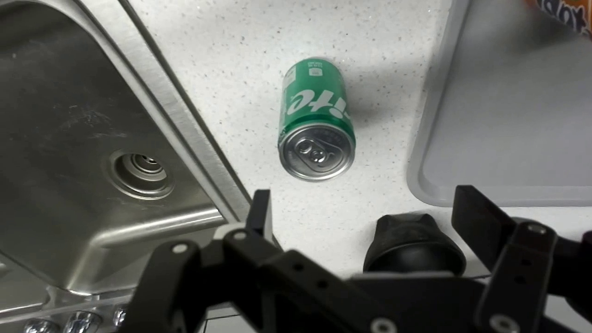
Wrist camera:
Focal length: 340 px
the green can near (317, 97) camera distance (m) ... 0.243
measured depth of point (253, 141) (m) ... 0.362
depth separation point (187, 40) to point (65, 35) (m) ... 0.122
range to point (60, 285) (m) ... 0.584
